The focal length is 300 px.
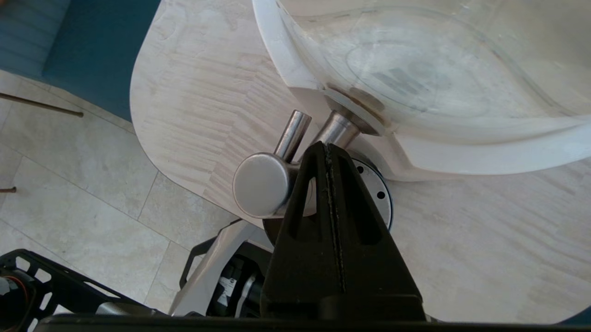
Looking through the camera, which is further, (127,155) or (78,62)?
(127,155)

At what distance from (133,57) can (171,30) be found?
0.450 m

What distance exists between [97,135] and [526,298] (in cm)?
174.0

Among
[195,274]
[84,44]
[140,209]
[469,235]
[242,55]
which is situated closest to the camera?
[469,235]

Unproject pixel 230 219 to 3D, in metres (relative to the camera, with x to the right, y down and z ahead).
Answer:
(-0.283, 0.223, 1.281)

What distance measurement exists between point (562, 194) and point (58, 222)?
1.965 meters

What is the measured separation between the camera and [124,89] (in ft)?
2.593

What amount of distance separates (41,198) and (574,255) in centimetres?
207.4

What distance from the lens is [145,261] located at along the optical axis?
138.9cm

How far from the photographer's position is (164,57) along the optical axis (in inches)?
16.93

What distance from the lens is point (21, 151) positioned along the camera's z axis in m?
1.618

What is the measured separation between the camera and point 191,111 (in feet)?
1.368

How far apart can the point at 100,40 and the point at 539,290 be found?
3.503ft

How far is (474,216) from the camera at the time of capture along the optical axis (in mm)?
331

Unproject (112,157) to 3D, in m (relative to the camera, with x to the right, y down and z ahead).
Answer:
(-0.907, -0.054, 1.461)

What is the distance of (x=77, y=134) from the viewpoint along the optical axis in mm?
1522

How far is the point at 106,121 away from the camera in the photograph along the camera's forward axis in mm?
1474

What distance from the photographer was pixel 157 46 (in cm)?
43.3

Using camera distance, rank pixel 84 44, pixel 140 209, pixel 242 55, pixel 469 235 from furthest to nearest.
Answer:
1. pixel 140 209
2. pixel 84 44
3. pixel 242 55
4. pixel 469 235

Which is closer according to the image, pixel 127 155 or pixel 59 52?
pixel 59 52

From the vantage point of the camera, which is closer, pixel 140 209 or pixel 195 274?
pixel 195 274

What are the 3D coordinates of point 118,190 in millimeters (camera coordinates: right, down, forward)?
(-864, 111, 1444)

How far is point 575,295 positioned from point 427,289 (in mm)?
144
